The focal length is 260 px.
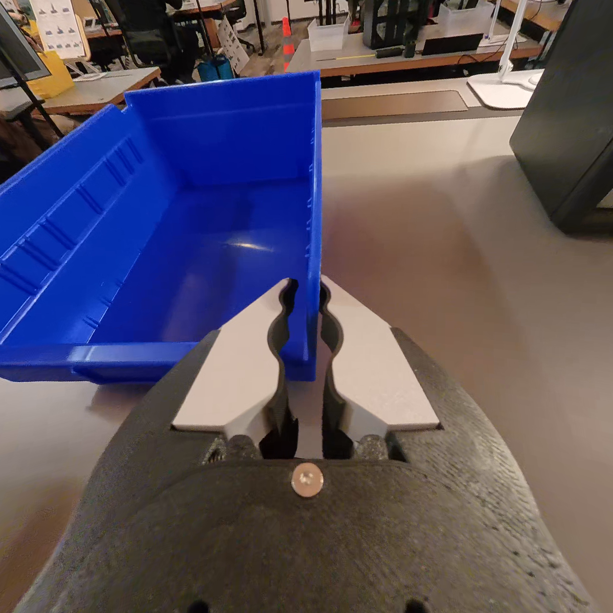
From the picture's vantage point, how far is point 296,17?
4.931 meters

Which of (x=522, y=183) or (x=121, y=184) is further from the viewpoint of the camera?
(x=522, y=183)

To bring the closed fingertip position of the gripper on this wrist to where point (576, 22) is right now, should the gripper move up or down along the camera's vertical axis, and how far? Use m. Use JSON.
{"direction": "up", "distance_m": 0.232}

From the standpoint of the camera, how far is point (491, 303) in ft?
0.661

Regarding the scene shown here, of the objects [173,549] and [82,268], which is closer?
[173,549]

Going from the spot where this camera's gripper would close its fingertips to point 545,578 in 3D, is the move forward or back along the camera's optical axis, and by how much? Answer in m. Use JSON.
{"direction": "back", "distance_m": 0.111}

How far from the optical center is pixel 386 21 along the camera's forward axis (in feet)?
4.391

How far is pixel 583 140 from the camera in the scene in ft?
0.682

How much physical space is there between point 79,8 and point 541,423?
518.2 cm

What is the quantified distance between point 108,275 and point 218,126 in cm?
20.1

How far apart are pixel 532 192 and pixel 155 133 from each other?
423 mm

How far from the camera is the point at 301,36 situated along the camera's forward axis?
4.144m

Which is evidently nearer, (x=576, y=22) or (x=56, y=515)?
(x=56, y=515)

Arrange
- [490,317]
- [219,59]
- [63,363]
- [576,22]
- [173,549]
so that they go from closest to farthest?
[173,549], [63,363], [490,317], [576,22], [219,59]

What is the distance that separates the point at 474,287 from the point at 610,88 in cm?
16.8

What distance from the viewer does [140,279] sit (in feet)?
0.829

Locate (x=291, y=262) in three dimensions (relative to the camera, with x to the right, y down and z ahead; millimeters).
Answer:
(-15, -42, 248)

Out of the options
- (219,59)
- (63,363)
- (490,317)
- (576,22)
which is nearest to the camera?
(63,363)

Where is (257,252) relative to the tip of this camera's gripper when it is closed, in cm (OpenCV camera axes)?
(-5.0, -3.8, 10.9)

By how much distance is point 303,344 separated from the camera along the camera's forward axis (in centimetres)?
13.3

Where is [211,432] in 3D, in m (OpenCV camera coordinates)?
(-0.023, 0.031, 0.063)

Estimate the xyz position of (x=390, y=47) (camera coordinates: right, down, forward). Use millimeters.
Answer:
(460, -1422, 1413)

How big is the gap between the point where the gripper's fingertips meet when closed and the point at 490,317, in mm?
148

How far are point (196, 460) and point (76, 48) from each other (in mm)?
2919

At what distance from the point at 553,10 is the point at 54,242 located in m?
2.170

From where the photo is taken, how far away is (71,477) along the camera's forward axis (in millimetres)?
158

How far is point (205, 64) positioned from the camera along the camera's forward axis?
318.2 centimetres
